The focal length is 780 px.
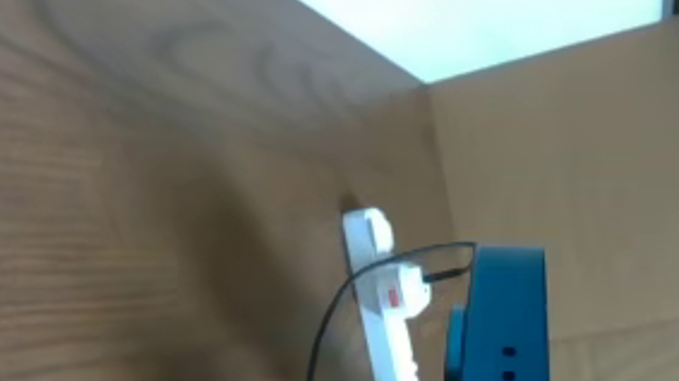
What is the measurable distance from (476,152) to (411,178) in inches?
6.79

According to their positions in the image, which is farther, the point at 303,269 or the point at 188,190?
the point at 303,269

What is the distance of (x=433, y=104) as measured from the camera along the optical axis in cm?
117.2

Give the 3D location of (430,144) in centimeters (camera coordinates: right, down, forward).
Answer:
(13.5, -6.6, 113.5)

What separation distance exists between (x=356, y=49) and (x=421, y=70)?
0.677 ft

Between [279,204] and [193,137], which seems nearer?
[193,137]

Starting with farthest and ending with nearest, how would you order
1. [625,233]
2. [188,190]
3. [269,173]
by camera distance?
[625,233]
[269,173]
[188,190]

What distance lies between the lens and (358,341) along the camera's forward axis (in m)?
0.724

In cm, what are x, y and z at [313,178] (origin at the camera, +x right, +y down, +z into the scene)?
(-2.0, -1.0, 71.5)

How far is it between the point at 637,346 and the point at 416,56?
1.632 ft

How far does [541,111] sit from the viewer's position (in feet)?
3.604

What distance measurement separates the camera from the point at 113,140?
0.468 meters

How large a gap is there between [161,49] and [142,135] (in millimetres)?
73

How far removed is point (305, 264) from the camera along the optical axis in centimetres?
66.3

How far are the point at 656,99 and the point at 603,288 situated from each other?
10.82 inches

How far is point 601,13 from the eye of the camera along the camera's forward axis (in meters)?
0.968

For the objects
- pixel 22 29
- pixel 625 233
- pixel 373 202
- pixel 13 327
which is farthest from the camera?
pixel 625 233

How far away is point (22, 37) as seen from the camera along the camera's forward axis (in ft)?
1.386

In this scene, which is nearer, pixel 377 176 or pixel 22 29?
pixel 22 29

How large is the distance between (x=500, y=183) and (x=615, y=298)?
234 millimetres

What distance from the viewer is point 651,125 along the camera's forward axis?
102.8 cm

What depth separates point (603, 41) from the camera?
41.93 inches

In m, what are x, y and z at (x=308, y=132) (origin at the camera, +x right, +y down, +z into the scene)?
(-0.025, -0.052, 0.733)
